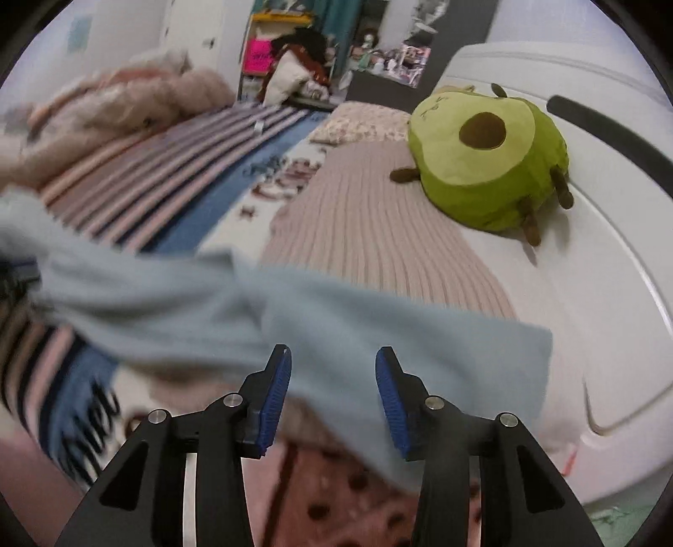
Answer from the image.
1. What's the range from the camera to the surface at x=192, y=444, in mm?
Estimated at 62 millimetres.
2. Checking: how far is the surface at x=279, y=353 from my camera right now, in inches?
Roughly 4.2 inches.
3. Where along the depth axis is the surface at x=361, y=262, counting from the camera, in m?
Maybe 0.263 metres.
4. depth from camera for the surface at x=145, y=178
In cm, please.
Roughly 45.3 centimetres.
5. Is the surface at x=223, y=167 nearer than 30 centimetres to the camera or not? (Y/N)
N
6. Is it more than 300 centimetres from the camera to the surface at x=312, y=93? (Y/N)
N
